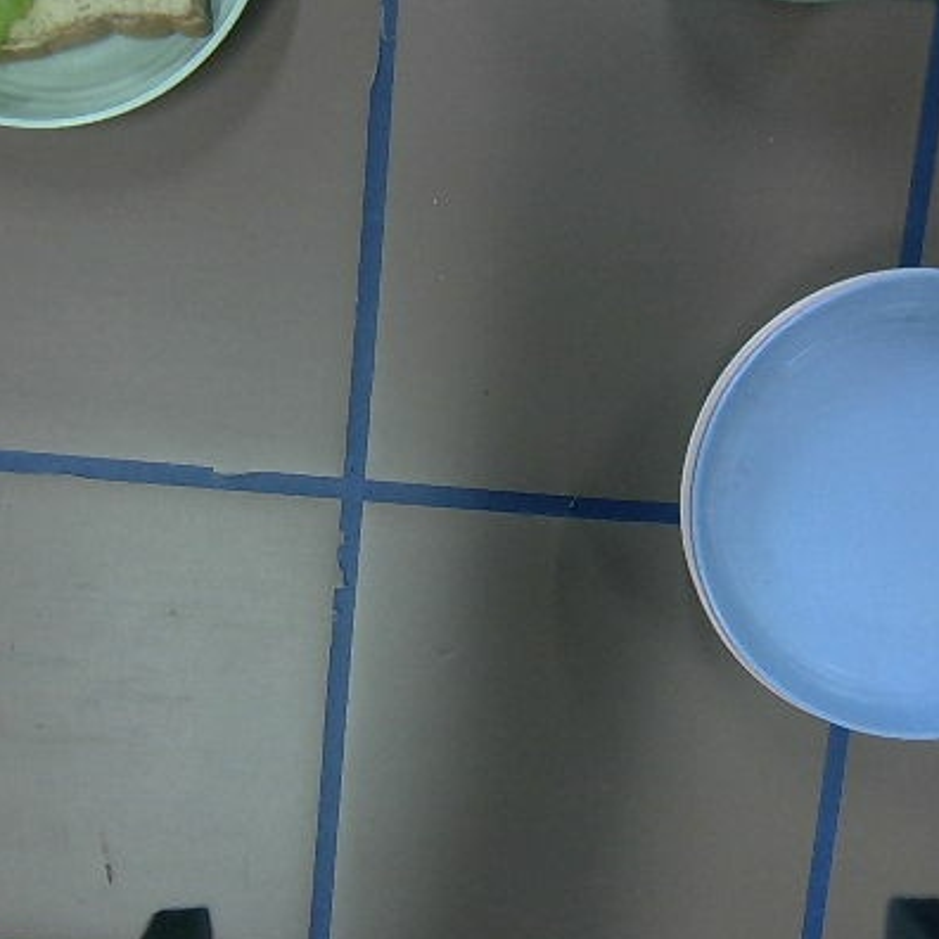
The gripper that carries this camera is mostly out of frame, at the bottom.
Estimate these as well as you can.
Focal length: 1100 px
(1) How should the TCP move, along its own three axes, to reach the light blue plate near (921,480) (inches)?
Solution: 7.8 in to the right, 1.7 in up, 14.0 in forward
